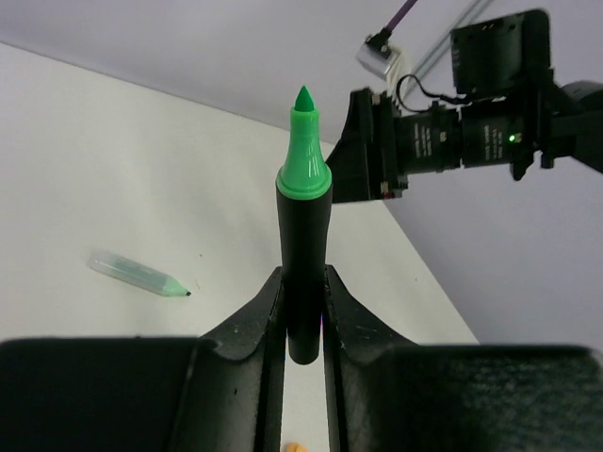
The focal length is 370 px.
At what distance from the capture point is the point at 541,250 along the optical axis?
2.456 ft

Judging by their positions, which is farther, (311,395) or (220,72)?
(220,72)

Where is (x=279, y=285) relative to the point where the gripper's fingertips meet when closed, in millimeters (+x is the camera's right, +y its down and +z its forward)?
(-8, 1, -26)

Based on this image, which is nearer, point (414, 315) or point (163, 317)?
point (163, 317)

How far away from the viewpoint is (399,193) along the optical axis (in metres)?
0.357

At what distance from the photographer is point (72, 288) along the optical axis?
343 millimetres

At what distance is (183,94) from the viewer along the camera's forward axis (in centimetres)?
71.5

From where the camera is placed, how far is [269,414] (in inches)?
2.90

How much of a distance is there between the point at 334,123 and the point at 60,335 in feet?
2.659

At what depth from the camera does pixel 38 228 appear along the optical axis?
0.360 meters

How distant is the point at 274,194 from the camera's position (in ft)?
2.150

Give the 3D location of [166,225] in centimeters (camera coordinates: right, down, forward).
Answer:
(-17.6, -0.3, 46.1)

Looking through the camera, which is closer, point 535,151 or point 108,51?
point 535,151

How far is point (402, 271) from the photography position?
75.9cm

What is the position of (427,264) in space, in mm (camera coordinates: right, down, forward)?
(300, 90, 919)

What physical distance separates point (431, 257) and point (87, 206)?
0.754 metres

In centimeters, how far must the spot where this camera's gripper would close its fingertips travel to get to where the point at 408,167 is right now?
22.4

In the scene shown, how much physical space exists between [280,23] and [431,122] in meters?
0.492

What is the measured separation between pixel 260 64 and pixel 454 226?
0.568 m

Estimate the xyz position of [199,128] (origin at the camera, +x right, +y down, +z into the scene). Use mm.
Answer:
(-190, -176, 651)

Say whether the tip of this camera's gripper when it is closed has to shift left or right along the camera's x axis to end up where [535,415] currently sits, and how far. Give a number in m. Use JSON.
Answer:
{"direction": "right", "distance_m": 0.021}

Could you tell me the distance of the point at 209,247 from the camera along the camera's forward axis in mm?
482

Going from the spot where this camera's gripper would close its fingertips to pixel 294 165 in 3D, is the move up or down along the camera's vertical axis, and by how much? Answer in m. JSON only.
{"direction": "up", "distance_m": 0.036}

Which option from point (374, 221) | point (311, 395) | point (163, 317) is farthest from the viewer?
point (374, 221)

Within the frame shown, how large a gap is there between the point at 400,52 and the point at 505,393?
362 mm

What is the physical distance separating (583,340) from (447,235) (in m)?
0.334

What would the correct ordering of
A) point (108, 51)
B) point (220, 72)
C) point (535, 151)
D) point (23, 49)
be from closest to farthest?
point (535, 151)
point (23, 49)
point (108, 51)
point (220, 72)
